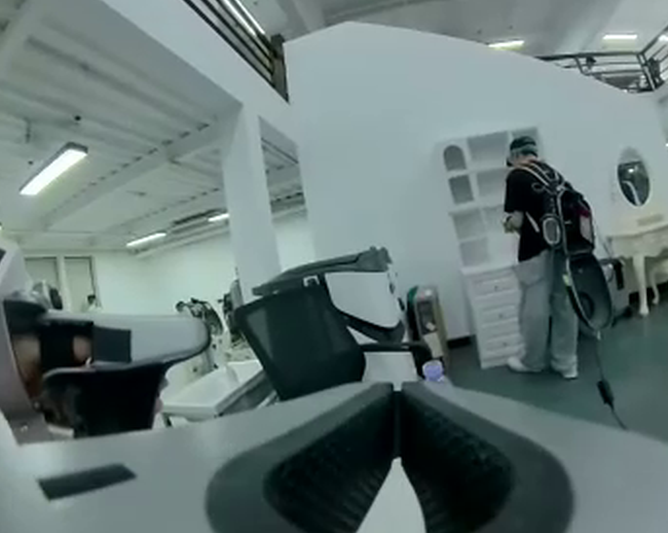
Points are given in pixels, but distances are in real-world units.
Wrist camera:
For the log: distance between the point at x=589, y=53 and the point at x=339, y=366? No need to be exact.
Answer: 613 cm
how far between the point at x=575, y=255 and the point at x=557, y=244
No need to be exact.
Answer: 14 cm
Does the camera see the point at x=557, y=244 at a greater distance than the point at x=289, y=238? Yes or no?
Answer: no
Find the distance between the point at x=589, y=53 and the camera. No need to be exact.
Answer: 300 cm
Work out how far the point at x=585, y=380 is from the point at x=563, y=162. No need to be exact.
Answer: 196 cm
At what distance from the camera does the point at x=585, y=380 appear? No need to be exact.
Answer: 133 cm
What depth does the camera see the point at x=563, y=162 at? No need to be exact.
Answer: 207 cm
Distance of the point at x=575, y=255 from the lens? No need to be exact.
Answer: 129 cm
